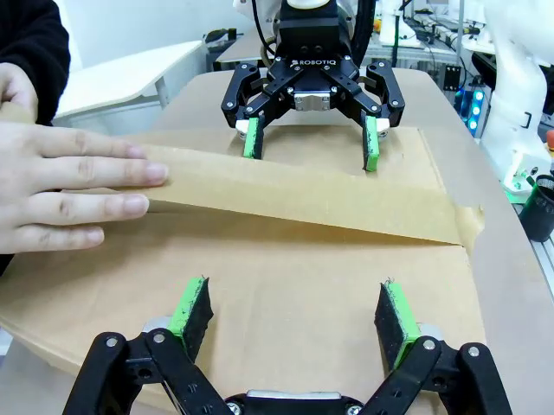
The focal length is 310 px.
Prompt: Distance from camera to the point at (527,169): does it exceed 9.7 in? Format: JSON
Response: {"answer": true}

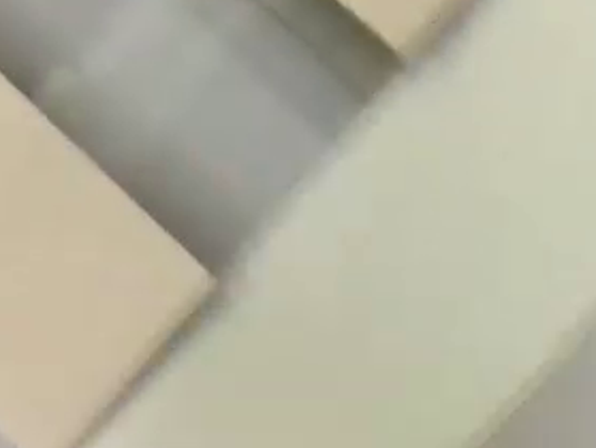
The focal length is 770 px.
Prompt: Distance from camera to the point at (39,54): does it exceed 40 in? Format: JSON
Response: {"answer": false}

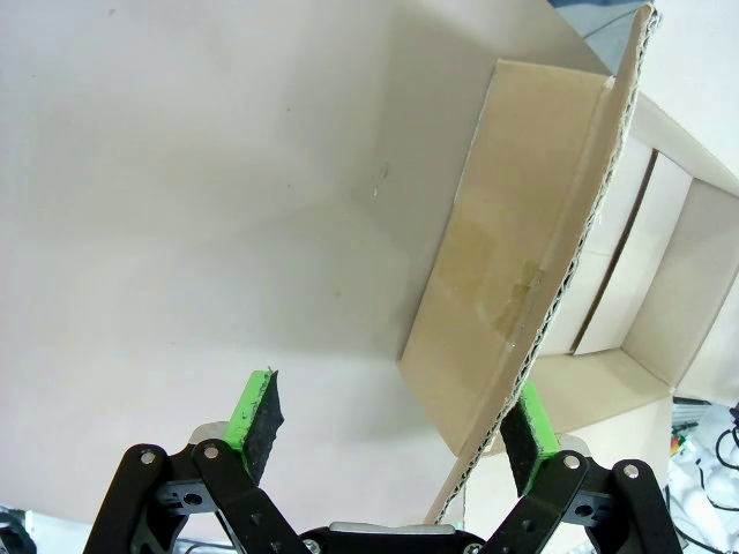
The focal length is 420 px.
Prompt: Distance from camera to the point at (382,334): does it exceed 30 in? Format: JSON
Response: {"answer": false}

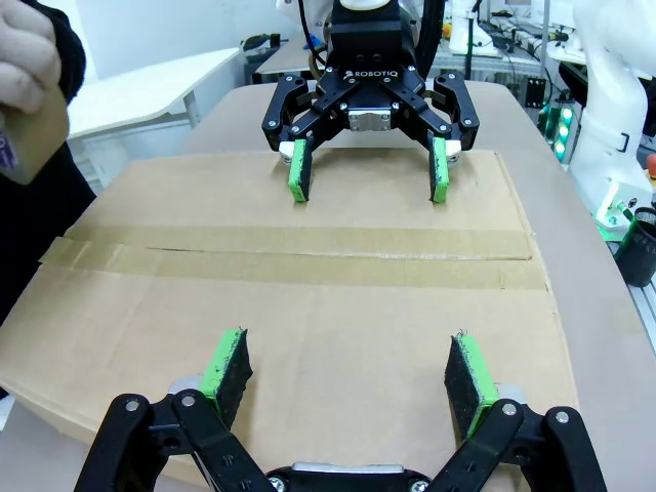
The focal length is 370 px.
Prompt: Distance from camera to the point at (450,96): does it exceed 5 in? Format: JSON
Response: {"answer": true}

